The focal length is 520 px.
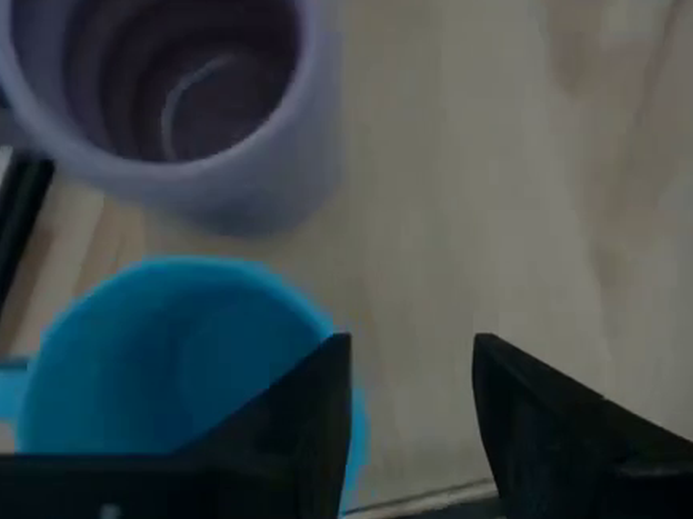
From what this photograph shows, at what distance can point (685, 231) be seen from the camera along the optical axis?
1.221 feet

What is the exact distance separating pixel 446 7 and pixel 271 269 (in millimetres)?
137

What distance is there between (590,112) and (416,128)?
221mm

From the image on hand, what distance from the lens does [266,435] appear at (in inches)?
2.53

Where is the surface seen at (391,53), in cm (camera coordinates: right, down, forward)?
(2.0, -8.9, 22.3)

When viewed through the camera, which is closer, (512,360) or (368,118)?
(512,360)

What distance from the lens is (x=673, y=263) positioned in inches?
14.60

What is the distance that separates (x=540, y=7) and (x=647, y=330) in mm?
253

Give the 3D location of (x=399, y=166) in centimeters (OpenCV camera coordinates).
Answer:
(2.3, -4.0, 22.0)

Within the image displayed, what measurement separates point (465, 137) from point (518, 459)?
0.167 m

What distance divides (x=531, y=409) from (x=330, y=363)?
33 mm

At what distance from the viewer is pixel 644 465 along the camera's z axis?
0.177 ft

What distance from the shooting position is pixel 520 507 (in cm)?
8.0

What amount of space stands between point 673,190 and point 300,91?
0.363 meters

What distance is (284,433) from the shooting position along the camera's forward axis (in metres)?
0.064

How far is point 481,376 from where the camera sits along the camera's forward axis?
0.097m

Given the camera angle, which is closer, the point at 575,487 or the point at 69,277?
the point at 575,487

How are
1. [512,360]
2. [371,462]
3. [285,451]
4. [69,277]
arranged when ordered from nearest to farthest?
1. [285,451]
2. [512,360]
3. [371,462]
4. [69,277]

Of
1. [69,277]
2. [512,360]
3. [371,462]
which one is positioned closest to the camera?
[512,360]

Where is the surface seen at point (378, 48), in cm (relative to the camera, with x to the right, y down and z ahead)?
(1.4, -9.1, 22.3)

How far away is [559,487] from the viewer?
2.65 inches

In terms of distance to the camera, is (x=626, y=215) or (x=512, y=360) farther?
(x=626, y=215)

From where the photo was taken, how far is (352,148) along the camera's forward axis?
0.722ft
